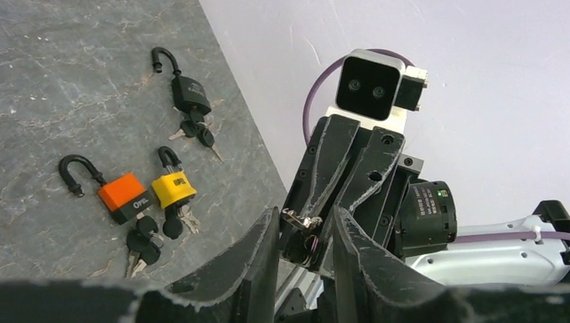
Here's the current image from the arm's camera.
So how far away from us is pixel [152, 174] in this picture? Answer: 45.5 centimeters
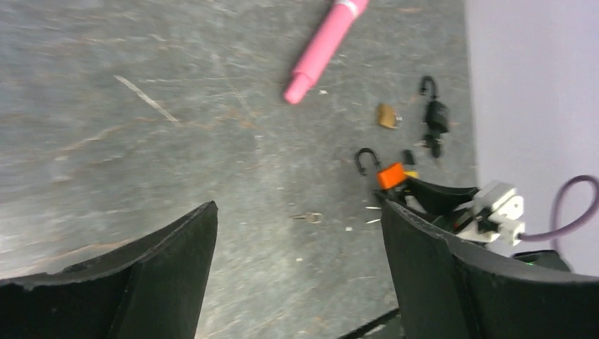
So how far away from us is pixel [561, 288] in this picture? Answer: 4.7 centimeters
